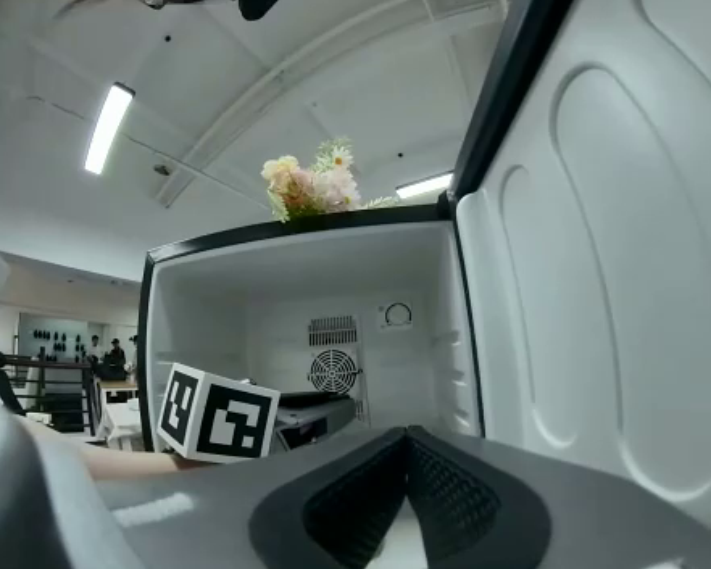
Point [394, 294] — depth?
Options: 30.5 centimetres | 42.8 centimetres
42.8 centimetres

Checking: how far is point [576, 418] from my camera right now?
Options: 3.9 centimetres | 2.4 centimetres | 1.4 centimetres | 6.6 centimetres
6.6 centimetres

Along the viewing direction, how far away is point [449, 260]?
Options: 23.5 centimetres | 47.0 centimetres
23.5 centimetres

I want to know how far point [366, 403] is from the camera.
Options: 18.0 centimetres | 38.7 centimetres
38.7 centimetres

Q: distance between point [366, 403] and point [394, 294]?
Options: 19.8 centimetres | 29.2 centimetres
19.8 centimetres

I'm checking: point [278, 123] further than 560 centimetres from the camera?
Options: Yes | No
No

